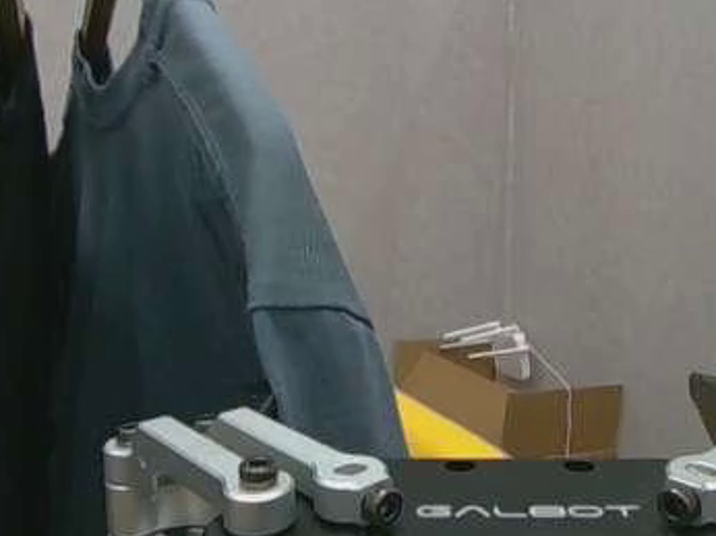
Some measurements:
The camera depth at pixel (421, 56) is 2.15 meters.
The distance from pixel (296, 19) to pixel (63, 23) is 0.54 meters.
From where the picture was taken, pixel (427, 220) is about 2.20 meters away.
Looking at pixel (706, 23) and pixel (296, 19), the camera sits closer to pixel (706, 23).
The distance from pixel (483, 261) to pixel (325, 19) is 0.77 meters.
The direct distance between pixel (427, 220) and pixel (421, 56) works out to 0.44 meters.
Pixel (63, 23) has a depth from the camera of 1.87 meters.
Relative to the camera, pixel (325, 19) sits at a depth of 2.07 meters.
